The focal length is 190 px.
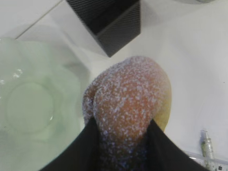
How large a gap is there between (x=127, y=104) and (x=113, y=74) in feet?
0.07

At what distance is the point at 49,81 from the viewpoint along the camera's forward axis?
0.34 meters

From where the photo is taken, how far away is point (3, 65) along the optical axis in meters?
0.33

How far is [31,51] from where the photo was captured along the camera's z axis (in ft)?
1.03

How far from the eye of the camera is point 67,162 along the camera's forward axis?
0.243ft

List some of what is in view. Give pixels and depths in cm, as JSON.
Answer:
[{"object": "bread", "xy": [127, 97], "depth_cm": 10.3}, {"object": "plate", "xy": [27, 107], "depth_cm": 34.1}]

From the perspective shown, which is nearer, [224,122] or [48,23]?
[224,122]

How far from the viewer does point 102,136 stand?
0.10 meters

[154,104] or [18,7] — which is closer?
[154,104]

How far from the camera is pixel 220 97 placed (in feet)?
0.99

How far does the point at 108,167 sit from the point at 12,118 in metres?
0.30

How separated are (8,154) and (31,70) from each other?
0.14 meters

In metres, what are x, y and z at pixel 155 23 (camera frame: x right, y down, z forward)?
(0.071, -0.107, 0.329)

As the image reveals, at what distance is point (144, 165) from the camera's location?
99 mm

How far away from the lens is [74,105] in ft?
1.07

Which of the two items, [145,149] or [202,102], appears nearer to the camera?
[145,149]

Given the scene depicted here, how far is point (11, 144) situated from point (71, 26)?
0.23 meters

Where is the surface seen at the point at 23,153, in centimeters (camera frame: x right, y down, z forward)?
(-14.9, 11.2, 33.0)
